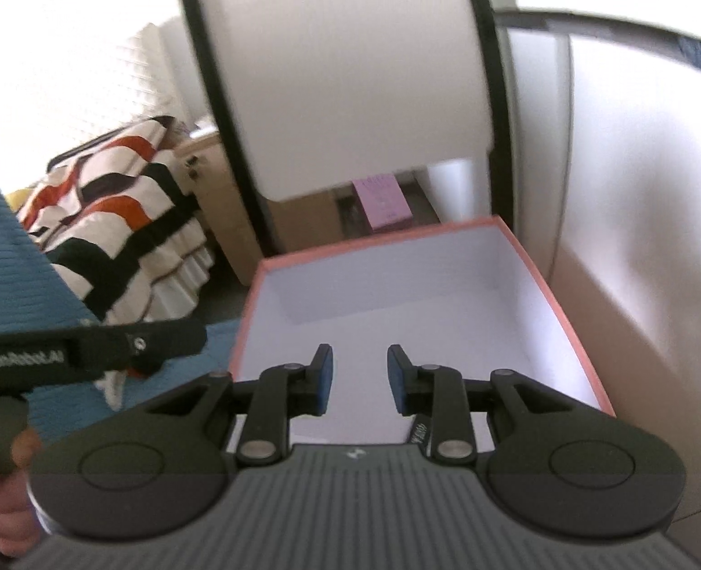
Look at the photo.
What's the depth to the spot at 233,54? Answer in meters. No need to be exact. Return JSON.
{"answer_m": 0.29}
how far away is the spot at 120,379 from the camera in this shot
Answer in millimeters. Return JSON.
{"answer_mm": 457}
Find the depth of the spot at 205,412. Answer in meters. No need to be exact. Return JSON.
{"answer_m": 0.07}
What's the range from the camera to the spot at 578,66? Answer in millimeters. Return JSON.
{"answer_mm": 197}
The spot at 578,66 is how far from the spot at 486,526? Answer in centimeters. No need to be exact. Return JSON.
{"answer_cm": 33}
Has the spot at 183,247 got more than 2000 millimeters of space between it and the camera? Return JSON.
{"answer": false}
